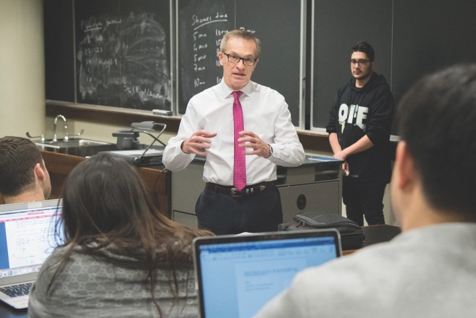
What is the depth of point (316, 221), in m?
2.500
